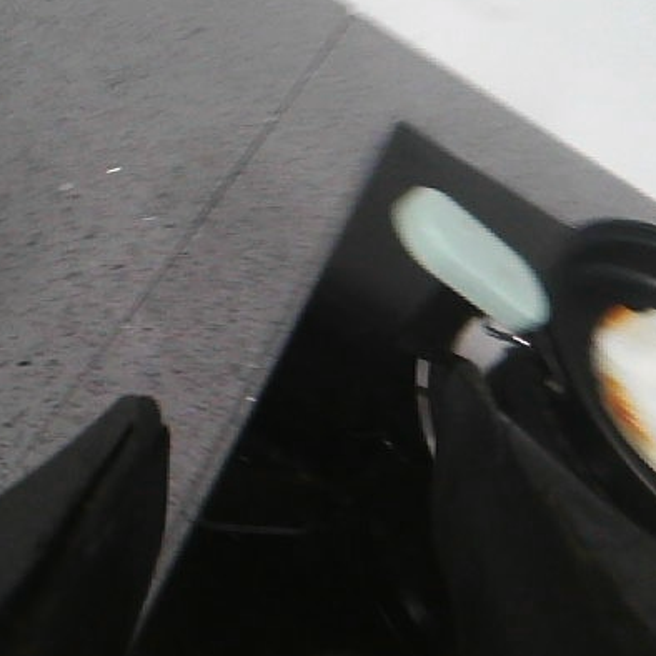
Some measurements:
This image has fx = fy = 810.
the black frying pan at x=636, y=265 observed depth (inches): 14.9
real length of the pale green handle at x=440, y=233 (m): 0.066
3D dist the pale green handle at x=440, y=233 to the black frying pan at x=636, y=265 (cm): 16.7
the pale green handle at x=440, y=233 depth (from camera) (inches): 9.9
